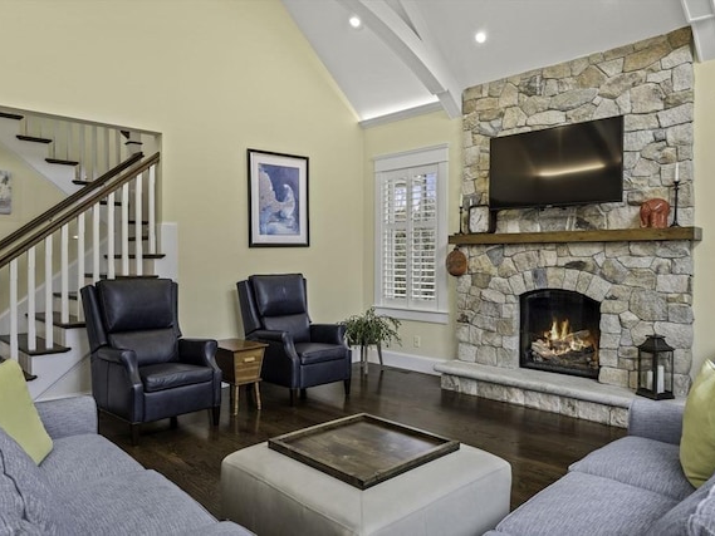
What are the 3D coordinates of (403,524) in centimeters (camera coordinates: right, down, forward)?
(16, 87, 181)

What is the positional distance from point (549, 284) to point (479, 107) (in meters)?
1.93

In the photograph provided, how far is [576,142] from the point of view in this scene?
15.2 feet

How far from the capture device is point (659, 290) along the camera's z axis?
13.8 feet

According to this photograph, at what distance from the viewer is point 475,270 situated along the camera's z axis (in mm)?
5416

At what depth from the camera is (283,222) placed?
230 inches

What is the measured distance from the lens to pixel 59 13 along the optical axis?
4.34 meters

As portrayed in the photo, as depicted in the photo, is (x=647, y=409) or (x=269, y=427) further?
(x=269, y=427)

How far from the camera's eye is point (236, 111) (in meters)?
5.44

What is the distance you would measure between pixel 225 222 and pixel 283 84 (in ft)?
5.51

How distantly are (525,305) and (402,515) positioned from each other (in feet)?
11.9

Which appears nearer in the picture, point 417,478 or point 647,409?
point 417,478

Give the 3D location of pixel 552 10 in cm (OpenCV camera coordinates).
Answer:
(163, -216, 447)

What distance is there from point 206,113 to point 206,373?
2630 mm

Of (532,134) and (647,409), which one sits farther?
(532,134)

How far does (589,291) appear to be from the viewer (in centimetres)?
460

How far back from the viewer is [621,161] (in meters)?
4.36

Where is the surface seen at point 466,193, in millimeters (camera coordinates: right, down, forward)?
(1126, -764, 5506)

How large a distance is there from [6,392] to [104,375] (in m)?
1.88

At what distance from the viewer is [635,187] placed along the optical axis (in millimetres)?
4360

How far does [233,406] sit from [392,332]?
216cm

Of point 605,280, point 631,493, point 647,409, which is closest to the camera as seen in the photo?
point 631,493

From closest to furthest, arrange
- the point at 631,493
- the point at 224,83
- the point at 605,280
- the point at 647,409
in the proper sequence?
the point at 631,493
the point at 647,409
the point at 605,280
the point at 224,83
